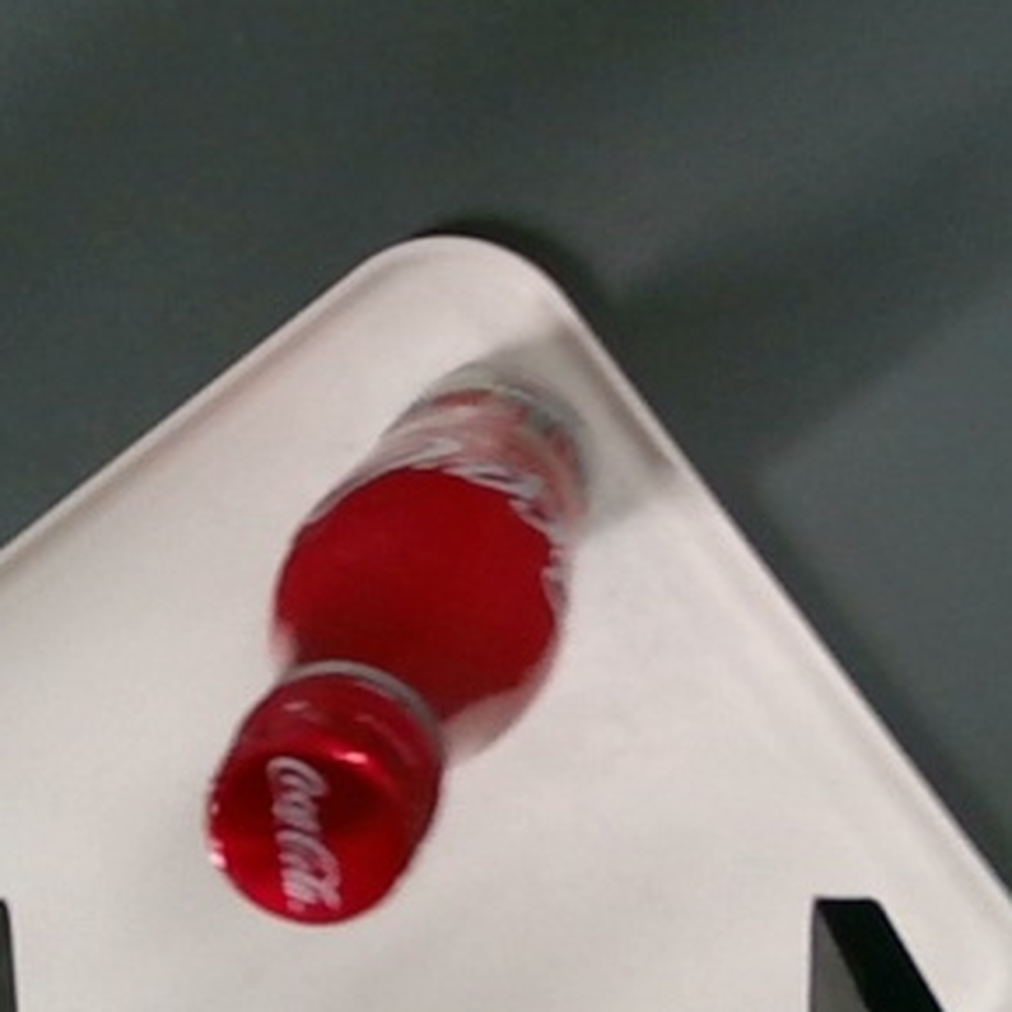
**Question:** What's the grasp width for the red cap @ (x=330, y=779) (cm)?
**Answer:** about 2.8 cm

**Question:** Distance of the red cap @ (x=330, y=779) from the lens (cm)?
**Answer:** about 17.8 cm

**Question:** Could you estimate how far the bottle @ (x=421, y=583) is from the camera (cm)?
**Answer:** about 21.8 cm

